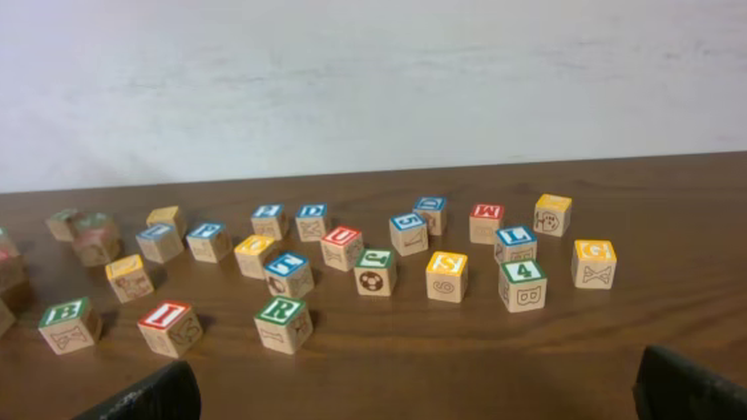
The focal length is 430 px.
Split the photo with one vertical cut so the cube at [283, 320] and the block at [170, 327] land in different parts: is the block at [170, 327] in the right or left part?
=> Left
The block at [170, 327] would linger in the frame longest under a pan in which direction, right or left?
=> Left
